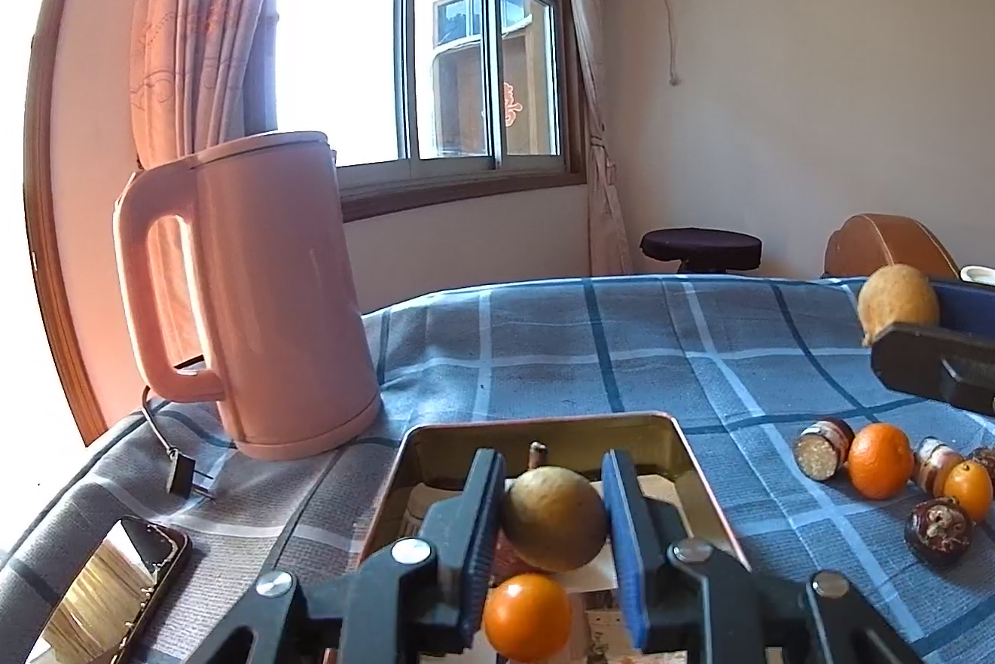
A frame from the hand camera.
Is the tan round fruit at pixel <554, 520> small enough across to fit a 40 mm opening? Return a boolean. True
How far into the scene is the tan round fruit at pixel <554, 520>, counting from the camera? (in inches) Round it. Approx. 4 in
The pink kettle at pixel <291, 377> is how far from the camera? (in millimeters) Approx. 288 mm
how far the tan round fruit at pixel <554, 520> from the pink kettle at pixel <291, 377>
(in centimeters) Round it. Approx. 27 cm
